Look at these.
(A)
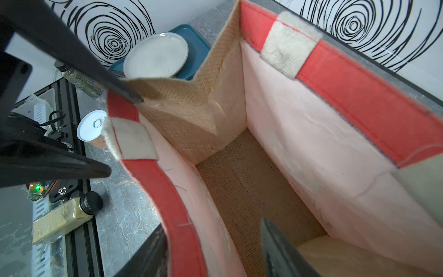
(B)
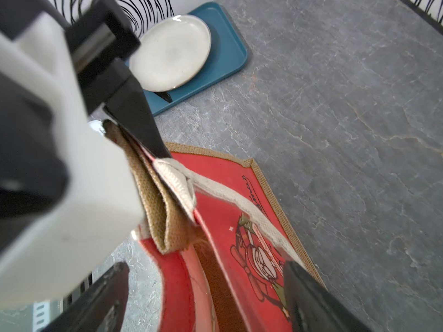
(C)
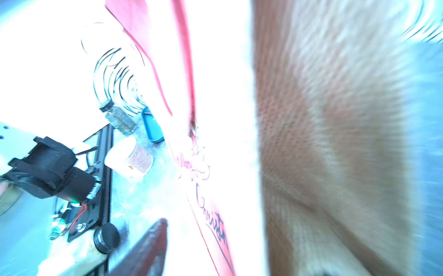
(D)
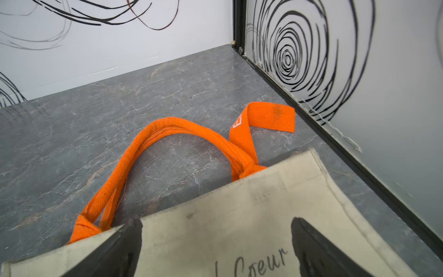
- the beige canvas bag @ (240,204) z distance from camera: 0.16 m
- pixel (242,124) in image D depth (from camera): 0.23 m
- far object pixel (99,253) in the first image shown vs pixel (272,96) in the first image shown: pixel (99,253) in the first image shown
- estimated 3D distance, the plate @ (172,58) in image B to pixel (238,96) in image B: 0.19 m
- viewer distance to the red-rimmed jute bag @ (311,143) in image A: 0.16 m
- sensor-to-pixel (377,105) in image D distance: 0.21 m
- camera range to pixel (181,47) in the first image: 0.47 m
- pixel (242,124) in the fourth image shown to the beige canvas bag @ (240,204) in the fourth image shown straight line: 0.11 m
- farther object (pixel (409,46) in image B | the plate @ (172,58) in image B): the plate @ (172,58) in image B
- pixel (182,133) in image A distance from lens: 0.22 m
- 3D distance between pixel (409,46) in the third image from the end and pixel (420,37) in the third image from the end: 0.02 m
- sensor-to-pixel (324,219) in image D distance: 0.16 m
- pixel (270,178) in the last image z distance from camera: 0.17 m
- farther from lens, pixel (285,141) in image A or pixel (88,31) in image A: pixel (88,31) in image A
